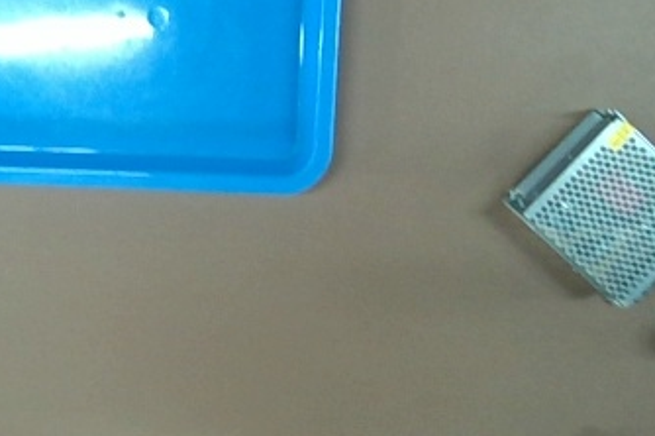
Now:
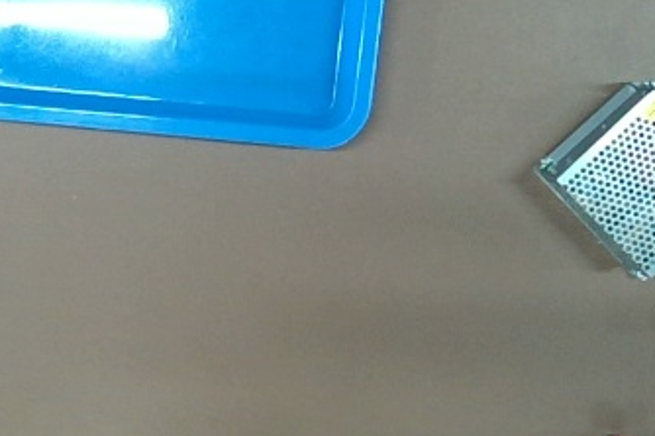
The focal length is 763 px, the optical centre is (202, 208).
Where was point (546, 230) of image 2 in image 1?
[519, 262]
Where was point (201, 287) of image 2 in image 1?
[176, 335]
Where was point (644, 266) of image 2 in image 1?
[618, 295]
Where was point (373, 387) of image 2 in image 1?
[355, 426]
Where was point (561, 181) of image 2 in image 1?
[528, 215]
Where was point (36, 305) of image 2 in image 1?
[15, 360]
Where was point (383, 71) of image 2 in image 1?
[345, 112]
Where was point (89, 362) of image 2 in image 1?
[71, 413]
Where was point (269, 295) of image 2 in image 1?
[245, 340]
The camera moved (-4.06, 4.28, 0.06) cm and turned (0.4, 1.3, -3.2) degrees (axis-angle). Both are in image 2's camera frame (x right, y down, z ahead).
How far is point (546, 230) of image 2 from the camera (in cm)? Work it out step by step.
Same point in image 1: (519, 262)
Lens distortion: small
With the camera's turn undone = (519, 262) rotated by (-0.4, -1.3, 3.2) degrees = (495, 284)
Parallax in y = 284 − 230 = 54 px
Pixels from centre = 284 − 208 = 76 px
Depth = (focal length × move down − pixels from centre × move ahead) ÷ parallax = (763 × 4.28 − 76 × 0.06) ÷ 54 = (3265.64 − 4.56) ÷ 54 = 3261.08 ÷ 54 = 60.4 cm
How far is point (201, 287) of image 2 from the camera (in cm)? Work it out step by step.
Same point in image 1: (176, 335)
Lens distortion: small
With the camera's turn undone = (176, 335) rotated by (-0.4, -1.3, 3.2) degrees = (151, 338)
Parallax in y = 338 − 287 = 51 px
Pixels from centre = 338 − 208 = 130 px
Depth = (focal length × move down − pixels from centre × move ahead) ÷ parallax = (763 × 4.28 − 130 × 0.06) ÷ 51 = (3265.64 − 7.8) ÷ 51 = 3257.84 ÷ 51 = 63.9 cm
